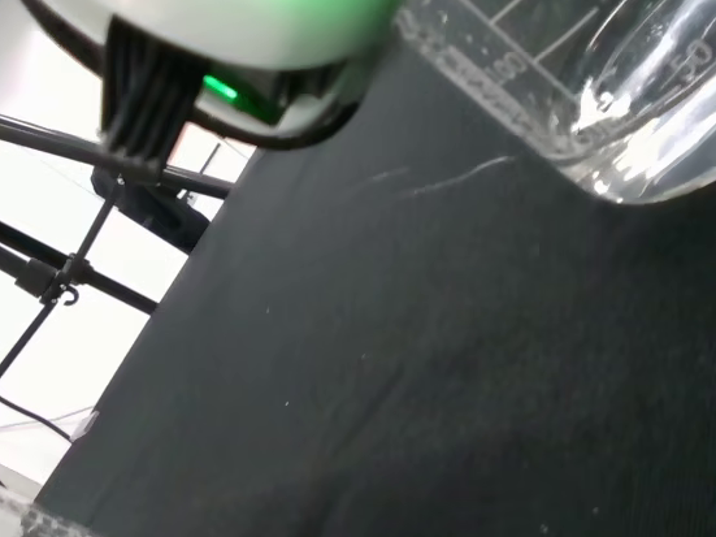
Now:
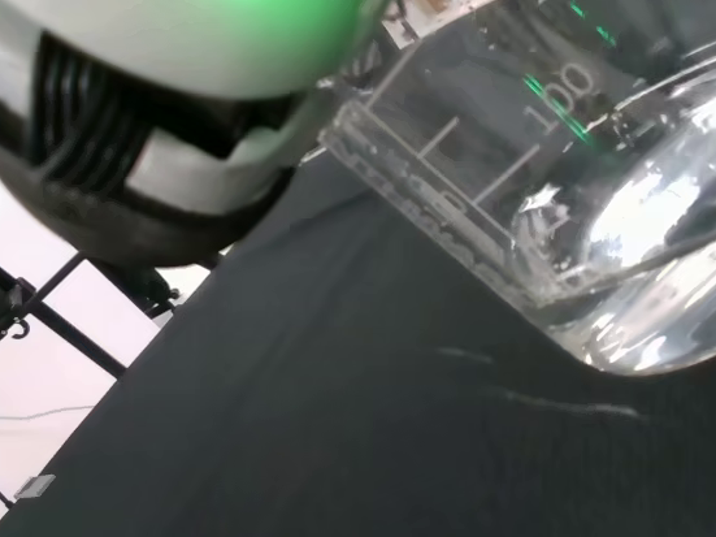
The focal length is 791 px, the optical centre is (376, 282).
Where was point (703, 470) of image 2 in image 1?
[557, 183]
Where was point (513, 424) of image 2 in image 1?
[415, 216]
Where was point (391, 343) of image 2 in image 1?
[337, 193]
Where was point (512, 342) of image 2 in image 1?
[426, 145]
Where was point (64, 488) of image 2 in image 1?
[103, 418]
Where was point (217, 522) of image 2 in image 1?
[196, 399]
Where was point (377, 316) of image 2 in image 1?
[330, 175]
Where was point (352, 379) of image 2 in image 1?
[305, 237]
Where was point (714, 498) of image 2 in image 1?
[561, 204]
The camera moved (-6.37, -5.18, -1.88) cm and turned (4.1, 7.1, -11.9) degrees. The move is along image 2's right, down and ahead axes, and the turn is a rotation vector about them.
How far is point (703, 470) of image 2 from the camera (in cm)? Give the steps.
Same point in image 1: (557, 183)
Lens distortion: small
Without the rotation = (557, 183) rotated by (-4.1, -7.1, 11.9) degrees = (466, 270)
Parallax in x = 466 − 703 = -237 px
Pixels from centre = 466 − 376 = 90 px
Depth = (focal length × move right − pixels from centre × move ahead) ÷ parallax = (791 × (-6.37) − 90 × (-1.88)) ÷ (-237) = (-5038.67 − (-169.2)) ÷ (-237) = -4869.47 ÷ (-237) = 20.5 cm
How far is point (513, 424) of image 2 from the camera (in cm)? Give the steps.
Same point in image 1: (415, 216)
Lens distortion: small
Without the rotation = (415, 216) rotated by (-4.1, -7.1, 11.9) degrees = (324, 272)
Parallax in x = 324 − 513 = -189 px
Pixels from centre = 324 − 376 = -52 px
Depth = (focal length × move right − pixels from centre × move ahead) ÷ parallax = (791 × (-6.37) − (-52) × (-1.88)) ÷ (-189) = (-5038.67 − 97.76) ÷ (-189) = -5136.43 ÷ (-189) = 27.2 cm
